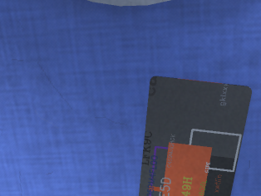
Input: Depth estimate for the point at column 97, row 184, please.
Output: 8.0 inches.
Input: Tell me the distance from the viewpoint to the point at column 254, row 119.
Output: 7.1 inches.
Input: How much distance separates the camera from the point at column 234, row 122?
Output: 7.1 inches.
Input: At what distance from the camera does the point at column 123, row 106 appear?
Output: 7.4 inches.
Input: need distance the point at column 242, row 133 to the card at column 191, row 147
Output: 1.2 inches.
